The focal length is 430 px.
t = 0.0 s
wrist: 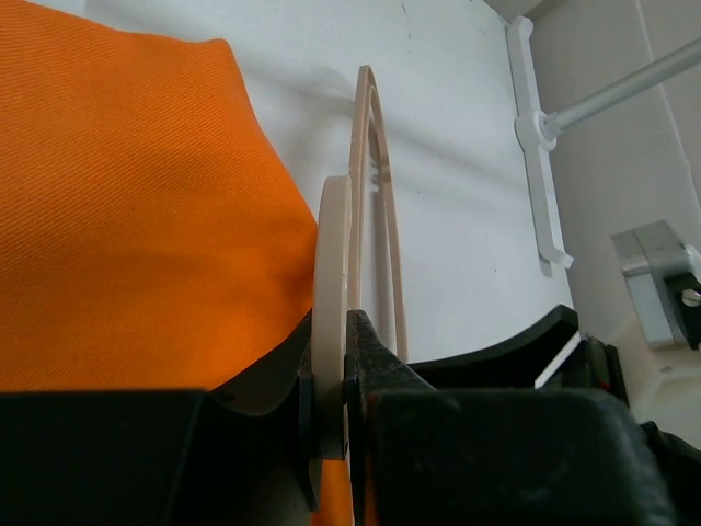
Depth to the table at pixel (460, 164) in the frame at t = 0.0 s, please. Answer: 17.2 in
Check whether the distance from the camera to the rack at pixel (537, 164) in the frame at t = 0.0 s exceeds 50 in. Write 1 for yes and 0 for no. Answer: 0
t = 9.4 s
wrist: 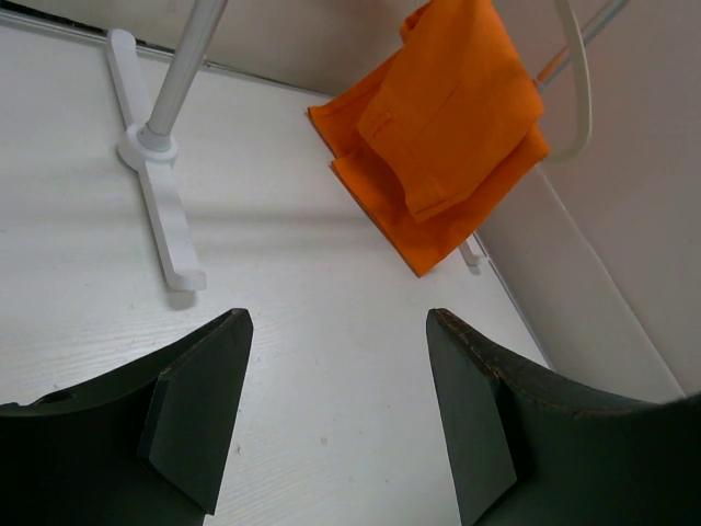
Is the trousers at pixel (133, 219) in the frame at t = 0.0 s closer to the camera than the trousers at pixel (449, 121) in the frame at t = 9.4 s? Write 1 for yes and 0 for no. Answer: 1
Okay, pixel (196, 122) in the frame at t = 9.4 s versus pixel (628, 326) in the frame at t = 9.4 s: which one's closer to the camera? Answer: Pixel (196, 122) in the frame at t = 9.4 s
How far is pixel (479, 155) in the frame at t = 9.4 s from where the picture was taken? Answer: 22.2 in
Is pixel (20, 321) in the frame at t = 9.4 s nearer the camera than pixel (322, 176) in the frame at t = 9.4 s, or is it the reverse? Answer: Pixel (20, 321) in the frame at t = 9.4 s
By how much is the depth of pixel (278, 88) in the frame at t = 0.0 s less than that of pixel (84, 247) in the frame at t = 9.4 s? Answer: 3.9 in
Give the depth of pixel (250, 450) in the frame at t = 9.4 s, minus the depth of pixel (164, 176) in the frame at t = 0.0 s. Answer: 8.4 in
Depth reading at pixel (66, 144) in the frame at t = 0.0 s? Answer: 5.8 in
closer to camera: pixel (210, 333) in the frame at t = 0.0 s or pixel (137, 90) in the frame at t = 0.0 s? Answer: Pixel (137, 90) in the frame at t = 0.0 s
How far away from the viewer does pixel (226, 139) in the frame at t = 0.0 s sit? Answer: 7.8 in
